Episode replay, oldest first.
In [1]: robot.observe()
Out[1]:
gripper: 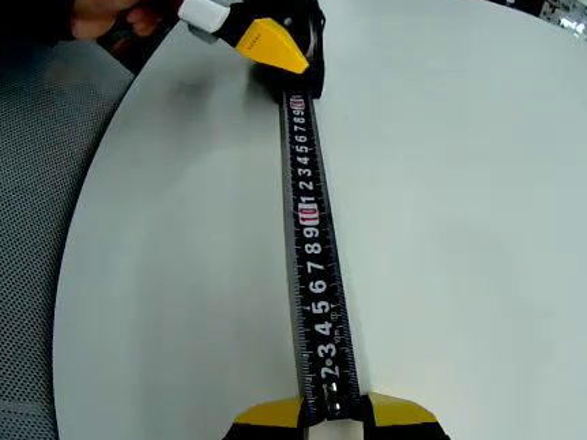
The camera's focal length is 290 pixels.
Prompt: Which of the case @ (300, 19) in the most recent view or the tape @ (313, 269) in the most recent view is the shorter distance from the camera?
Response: The tape

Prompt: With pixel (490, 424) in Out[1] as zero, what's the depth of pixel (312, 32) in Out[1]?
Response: 8.5 cm

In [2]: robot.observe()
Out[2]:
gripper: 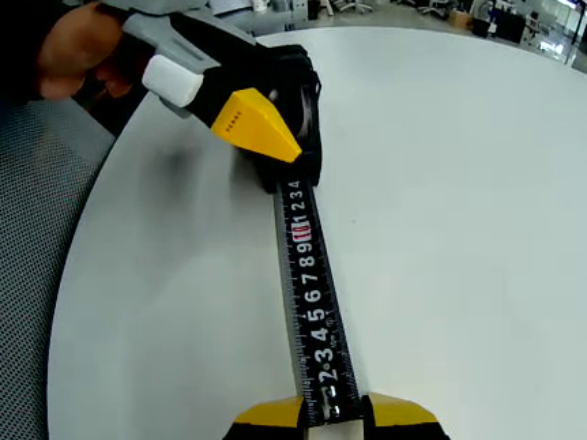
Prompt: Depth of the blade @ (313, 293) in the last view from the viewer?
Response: 13.5 cm

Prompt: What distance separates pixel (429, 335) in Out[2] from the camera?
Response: 12.6 cm

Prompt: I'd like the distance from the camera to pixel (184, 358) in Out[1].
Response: 13.3 cm

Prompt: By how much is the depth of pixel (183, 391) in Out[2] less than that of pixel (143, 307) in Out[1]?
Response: 2.8 cm

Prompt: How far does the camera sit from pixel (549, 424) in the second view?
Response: 7.8 cm

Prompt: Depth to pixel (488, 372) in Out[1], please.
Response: 10.7 cm

